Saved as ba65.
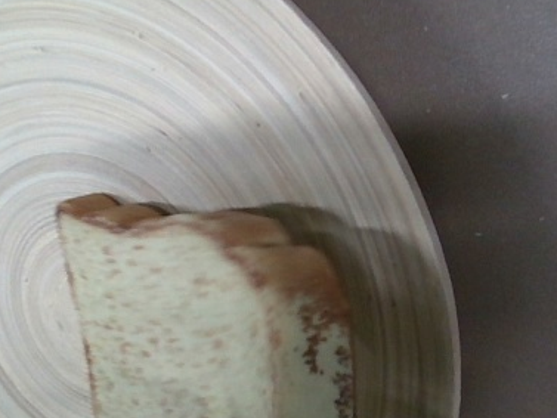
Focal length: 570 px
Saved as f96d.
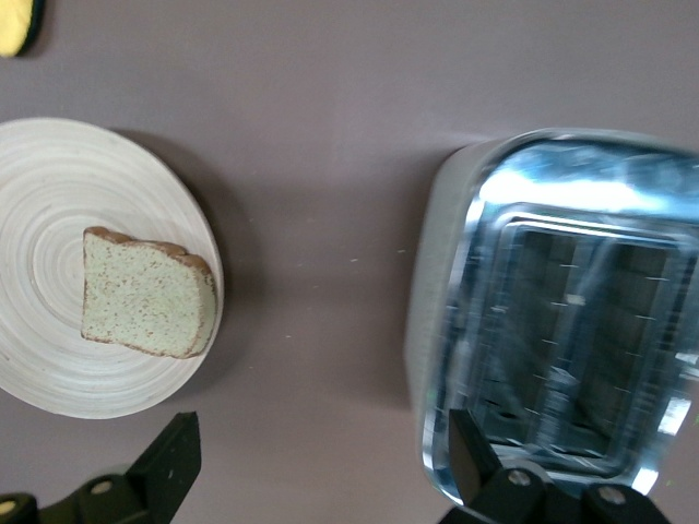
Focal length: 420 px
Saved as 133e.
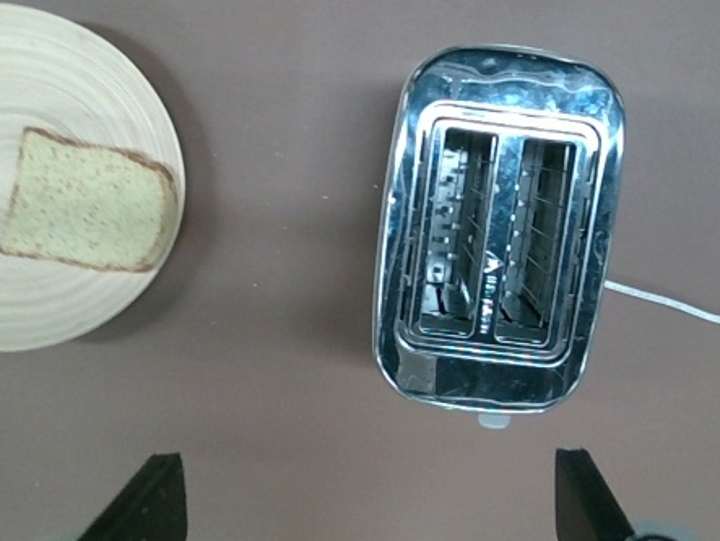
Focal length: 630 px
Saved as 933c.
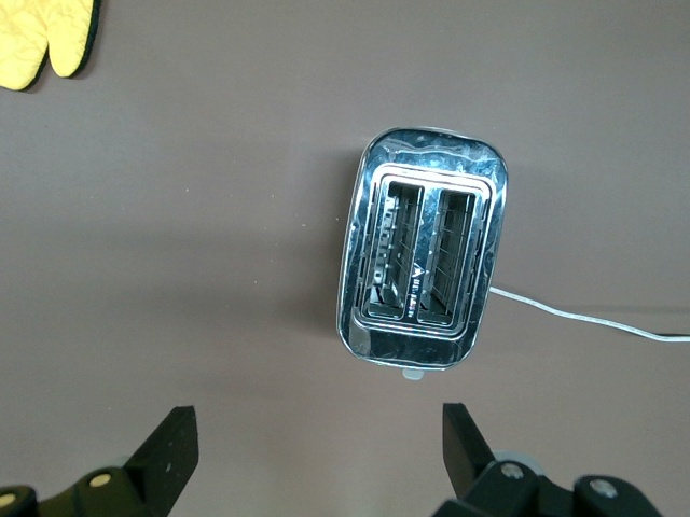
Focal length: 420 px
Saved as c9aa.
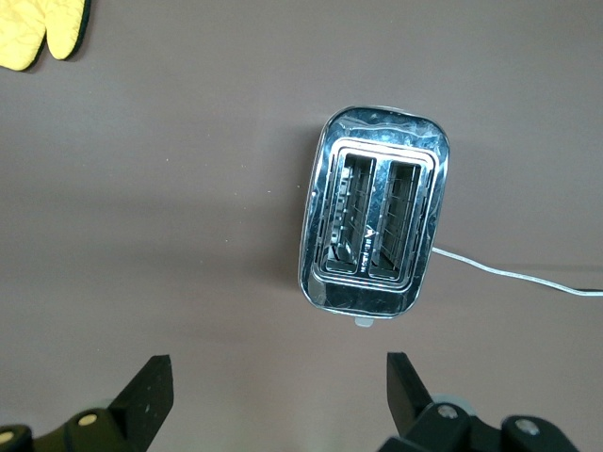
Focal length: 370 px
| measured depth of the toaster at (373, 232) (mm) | 430 |
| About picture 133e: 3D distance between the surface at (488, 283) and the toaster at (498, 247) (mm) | 25 |
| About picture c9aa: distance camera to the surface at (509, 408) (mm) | 658 |
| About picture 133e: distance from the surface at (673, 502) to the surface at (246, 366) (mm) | 452 |
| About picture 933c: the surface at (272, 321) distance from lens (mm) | 619 |
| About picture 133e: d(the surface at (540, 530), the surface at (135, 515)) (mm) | 602 |
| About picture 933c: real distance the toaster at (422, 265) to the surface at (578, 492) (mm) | 336 |
